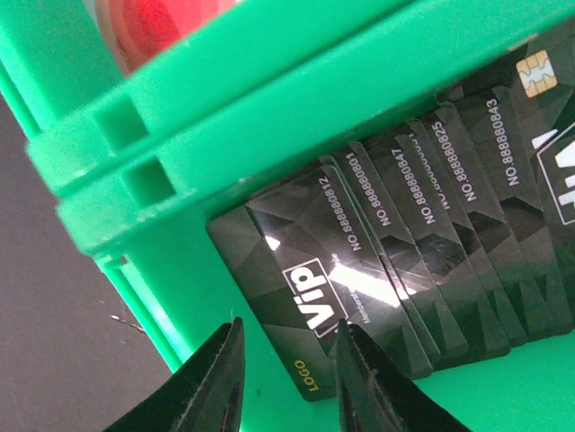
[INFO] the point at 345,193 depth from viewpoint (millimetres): 114
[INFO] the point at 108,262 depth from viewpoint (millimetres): 98
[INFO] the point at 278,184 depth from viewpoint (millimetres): 119
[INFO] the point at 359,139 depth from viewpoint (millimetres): 112
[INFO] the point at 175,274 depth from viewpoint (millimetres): 105
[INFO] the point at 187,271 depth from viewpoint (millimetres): 110
